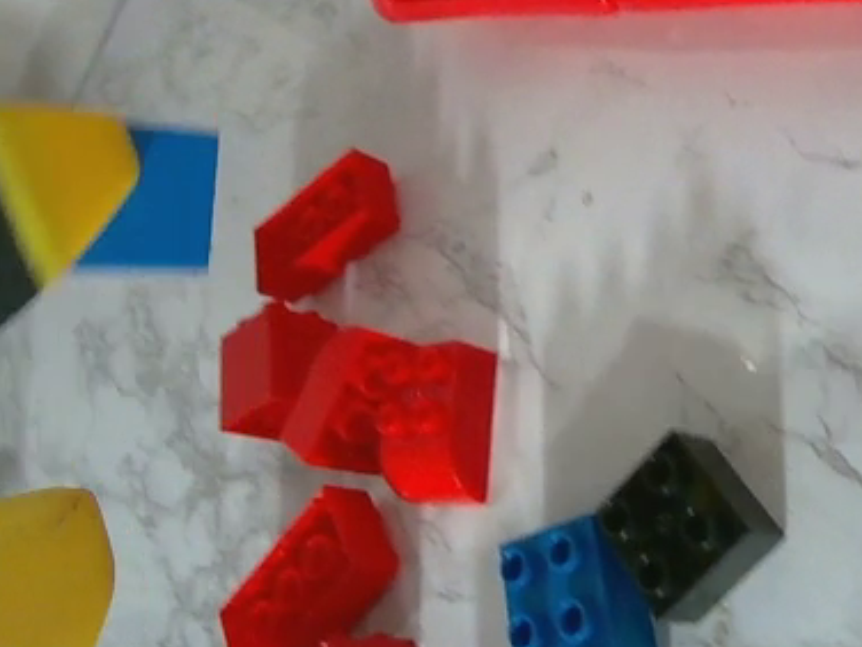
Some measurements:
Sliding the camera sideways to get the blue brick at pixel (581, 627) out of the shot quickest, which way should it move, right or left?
Left.
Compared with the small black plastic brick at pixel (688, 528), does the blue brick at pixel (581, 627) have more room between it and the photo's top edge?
Yes.
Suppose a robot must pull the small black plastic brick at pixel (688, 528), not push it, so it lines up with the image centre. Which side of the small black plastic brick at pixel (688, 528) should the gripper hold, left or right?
Left.
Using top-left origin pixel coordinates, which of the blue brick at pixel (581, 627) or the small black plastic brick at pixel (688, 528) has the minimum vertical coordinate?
The small black plastic brick.
